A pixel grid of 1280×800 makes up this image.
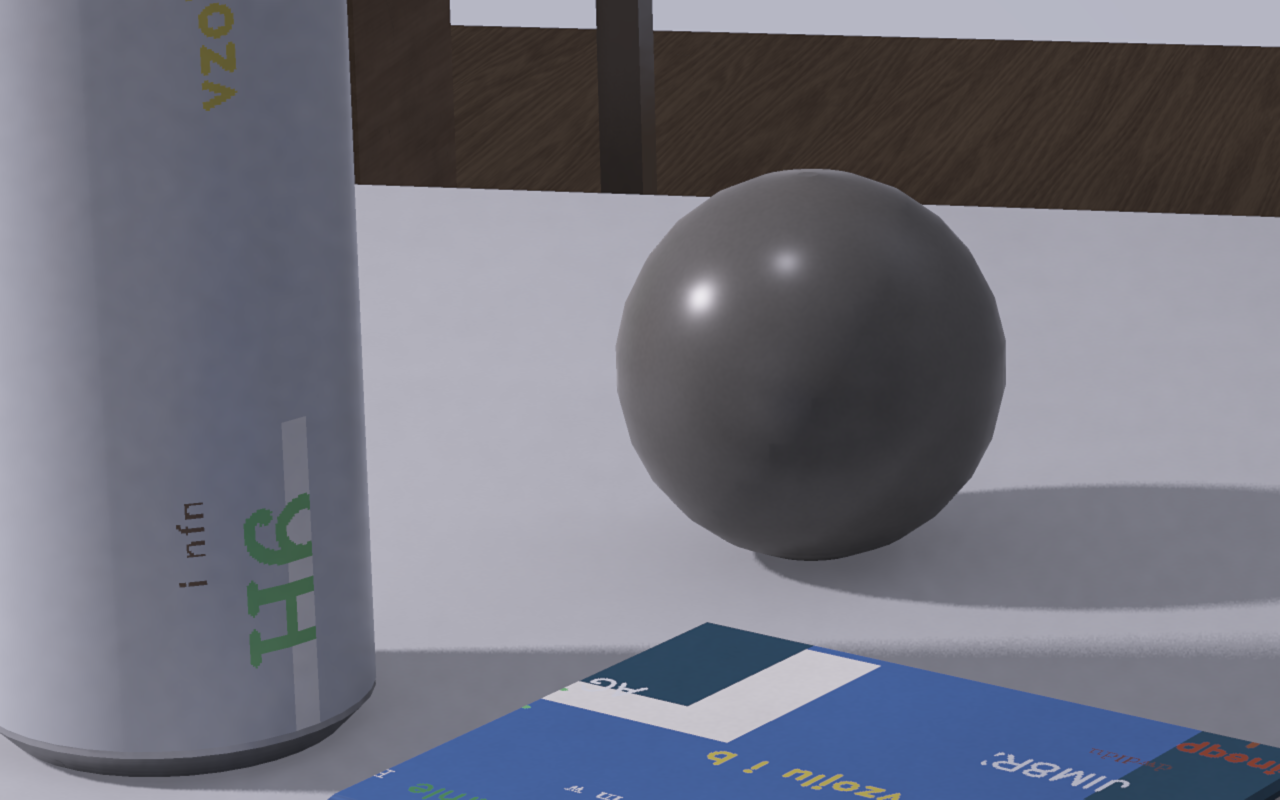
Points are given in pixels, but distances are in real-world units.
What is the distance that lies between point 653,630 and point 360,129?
2662mm

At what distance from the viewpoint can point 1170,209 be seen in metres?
4.293

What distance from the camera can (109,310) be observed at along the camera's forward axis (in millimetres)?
569

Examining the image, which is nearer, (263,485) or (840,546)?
(263,485)

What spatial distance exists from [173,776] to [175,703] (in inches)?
0.48

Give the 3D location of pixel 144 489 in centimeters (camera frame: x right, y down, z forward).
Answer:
(-6.2, 1.1, 57.5)

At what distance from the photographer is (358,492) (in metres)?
0.597

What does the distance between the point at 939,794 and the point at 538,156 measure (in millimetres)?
4082

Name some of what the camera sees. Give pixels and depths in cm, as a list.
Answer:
- ball (810,364): 63.7 cm

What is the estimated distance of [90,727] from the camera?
585 millimetres

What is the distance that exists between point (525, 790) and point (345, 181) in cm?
11.0

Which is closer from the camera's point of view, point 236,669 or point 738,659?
point 738,659

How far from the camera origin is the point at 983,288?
65.7cm

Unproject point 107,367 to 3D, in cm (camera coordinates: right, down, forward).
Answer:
(-6.6, -0.4, 57.1)

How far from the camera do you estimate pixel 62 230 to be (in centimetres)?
56.7

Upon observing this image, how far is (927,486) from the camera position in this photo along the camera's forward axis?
2.133 ft

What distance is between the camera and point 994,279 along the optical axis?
822mm

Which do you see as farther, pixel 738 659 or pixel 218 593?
pixel 218 593
